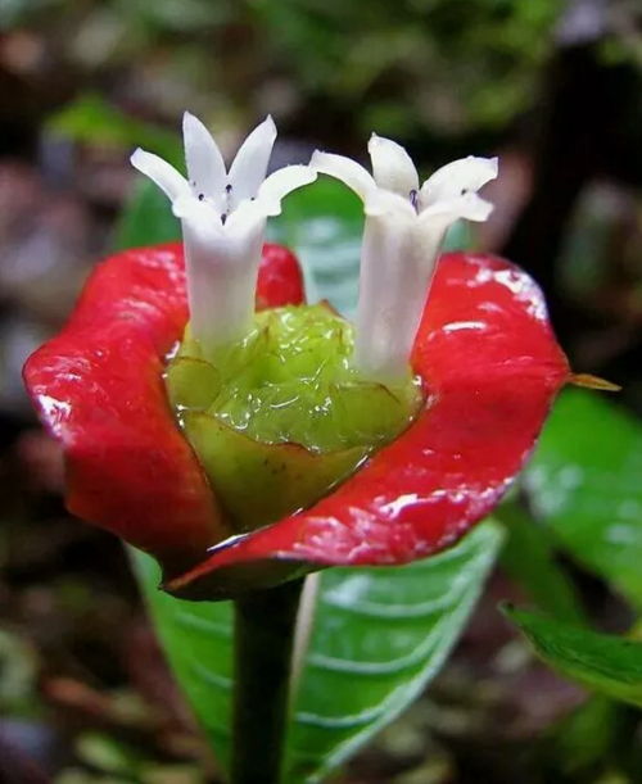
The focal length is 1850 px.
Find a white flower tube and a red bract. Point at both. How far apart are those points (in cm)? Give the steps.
White flower tube: at (401, 243), depth ≈ 15.1 cm
Red bract: at (367, 511), depth ≈ 13.8 cm
Offset in the image plane ≈ 2.1 cm
Depth offset = 15.1 − 13.8 = 1.3 cm
Total distance = √(offset in the image plane² + depth offset²) = √(2.1² + 1.3²) = 2.5 cm
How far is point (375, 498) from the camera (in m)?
0.140
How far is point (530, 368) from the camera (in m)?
0.153
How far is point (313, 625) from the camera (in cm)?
21.5
